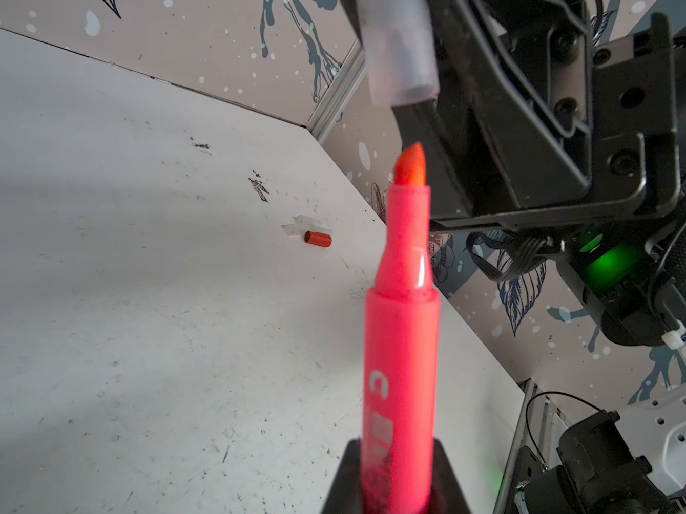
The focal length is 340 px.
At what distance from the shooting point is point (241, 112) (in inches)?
26.30

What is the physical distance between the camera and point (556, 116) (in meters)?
0.095

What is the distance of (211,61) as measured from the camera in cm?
64.1

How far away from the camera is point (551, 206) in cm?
10.4

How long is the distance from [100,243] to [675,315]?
416mm

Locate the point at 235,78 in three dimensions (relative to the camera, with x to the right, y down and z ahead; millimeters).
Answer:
(-195, -316, 689)

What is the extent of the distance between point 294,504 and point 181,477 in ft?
0.264

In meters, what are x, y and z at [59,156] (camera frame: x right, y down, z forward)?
(-0.256, -0.086, 0.360)

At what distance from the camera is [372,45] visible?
0.077 m

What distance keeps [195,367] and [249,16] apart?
577 millimetres

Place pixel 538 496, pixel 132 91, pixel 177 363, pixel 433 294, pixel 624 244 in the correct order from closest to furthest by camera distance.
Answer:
pixel 433 294 → pixel 624 244 → pixel 177 363 → pixel 538 496 → pixel 132 91

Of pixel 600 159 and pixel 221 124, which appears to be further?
pixel 221 124

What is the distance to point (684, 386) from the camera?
288mm

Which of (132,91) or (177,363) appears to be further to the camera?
(132,91)

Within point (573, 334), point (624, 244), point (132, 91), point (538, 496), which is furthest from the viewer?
point (573, 334)

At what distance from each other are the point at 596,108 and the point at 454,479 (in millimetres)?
113

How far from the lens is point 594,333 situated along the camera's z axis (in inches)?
22.36

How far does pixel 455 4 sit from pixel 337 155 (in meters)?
0.825

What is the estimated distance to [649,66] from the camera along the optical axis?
0.324 ft

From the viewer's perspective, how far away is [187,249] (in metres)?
0.370

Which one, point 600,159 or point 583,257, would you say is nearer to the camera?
point 600,159

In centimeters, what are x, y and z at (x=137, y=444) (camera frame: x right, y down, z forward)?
(-12.6, 11.0, 23.8)

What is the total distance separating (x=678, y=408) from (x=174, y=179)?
565mm
